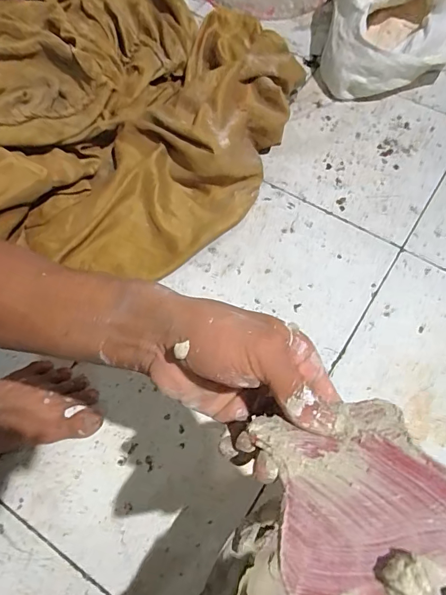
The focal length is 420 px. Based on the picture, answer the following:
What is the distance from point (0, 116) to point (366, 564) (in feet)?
2.361

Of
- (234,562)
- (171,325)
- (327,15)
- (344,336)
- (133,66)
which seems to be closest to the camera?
(171,325)

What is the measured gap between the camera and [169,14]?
0.852 metres

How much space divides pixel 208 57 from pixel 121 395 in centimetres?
60.9

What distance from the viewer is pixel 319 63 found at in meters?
0.819

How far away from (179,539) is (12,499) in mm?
211

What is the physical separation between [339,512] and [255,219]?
1.751ft

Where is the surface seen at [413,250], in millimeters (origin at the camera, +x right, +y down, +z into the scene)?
(291, -69, 656)

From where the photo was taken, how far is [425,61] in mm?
713

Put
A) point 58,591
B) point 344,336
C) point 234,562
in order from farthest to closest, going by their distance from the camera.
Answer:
point 344,336
point 58,591
point 234,562

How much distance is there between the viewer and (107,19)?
2.857 feet

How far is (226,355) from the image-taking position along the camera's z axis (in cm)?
23.2

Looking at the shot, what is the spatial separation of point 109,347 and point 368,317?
1.410 ft

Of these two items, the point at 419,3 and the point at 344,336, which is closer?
the point at 344,336

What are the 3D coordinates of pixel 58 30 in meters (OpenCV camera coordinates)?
(-0.314, -0.503, 0.823)

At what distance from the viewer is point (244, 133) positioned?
68.0 centimetres

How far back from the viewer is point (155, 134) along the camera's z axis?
66.7cm

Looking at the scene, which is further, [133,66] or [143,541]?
[133,66]

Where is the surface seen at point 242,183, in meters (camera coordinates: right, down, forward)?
(0.030, -0.179, 0.681)

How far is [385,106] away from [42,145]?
58.9cm

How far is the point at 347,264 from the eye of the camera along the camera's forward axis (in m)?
0.642

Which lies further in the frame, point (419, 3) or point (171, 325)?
point (419, 3)

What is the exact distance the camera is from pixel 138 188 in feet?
2.122
